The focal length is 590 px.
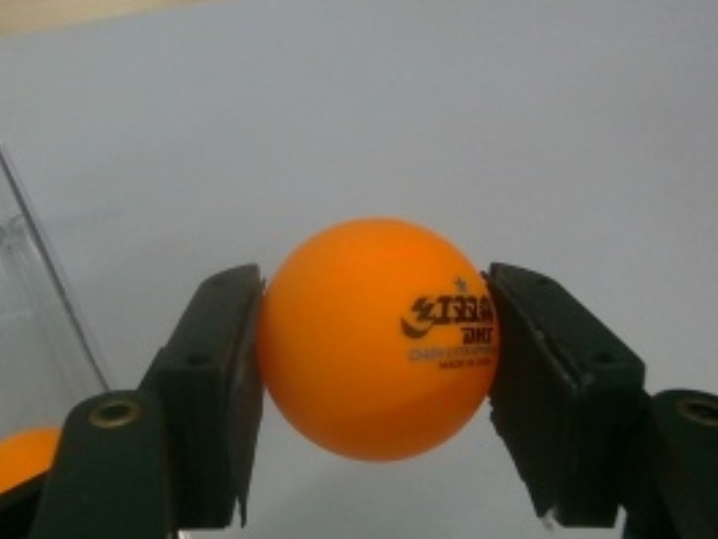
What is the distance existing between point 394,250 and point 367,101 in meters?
0.250

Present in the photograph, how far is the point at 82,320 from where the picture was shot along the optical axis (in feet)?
0.673

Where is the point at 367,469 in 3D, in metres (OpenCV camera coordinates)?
(0.003, 0.070, 0.204)

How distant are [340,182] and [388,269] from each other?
0.671ft

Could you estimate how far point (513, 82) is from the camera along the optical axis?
13.94 inches

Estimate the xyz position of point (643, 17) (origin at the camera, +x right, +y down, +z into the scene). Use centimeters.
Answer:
(20.5, -18.2, 44.0)

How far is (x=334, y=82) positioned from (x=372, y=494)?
20.9 centimetres

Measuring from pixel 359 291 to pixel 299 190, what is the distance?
19.8 cm

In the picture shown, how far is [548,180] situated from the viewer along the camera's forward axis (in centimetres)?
31.5

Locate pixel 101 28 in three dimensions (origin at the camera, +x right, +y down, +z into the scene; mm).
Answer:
(-130, -122, 289)

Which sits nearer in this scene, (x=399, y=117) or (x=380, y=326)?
(x=380, y=326)

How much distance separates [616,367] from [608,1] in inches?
17.71

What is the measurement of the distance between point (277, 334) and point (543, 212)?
0.806 feet

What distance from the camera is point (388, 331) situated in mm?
71

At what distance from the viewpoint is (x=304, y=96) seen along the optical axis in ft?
0.985

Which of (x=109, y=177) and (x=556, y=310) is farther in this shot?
(x=109, y=177)

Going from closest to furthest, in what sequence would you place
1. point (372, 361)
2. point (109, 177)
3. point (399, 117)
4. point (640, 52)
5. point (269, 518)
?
point (372, 361), point (269, 518), point (109, 177), point (399, 117), point (640, 52)

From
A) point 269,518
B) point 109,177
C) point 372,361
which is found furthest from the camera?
point 109,177

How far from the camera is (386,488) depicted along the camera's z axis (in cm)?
20.2

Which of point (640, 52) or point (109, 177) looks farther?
point (640, 52)

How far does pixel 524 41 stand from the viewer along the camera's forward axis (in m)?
0.381

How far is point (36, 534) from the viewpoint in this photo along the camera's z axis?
49 millimetres

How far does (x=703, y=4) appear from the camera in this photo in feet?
1.562
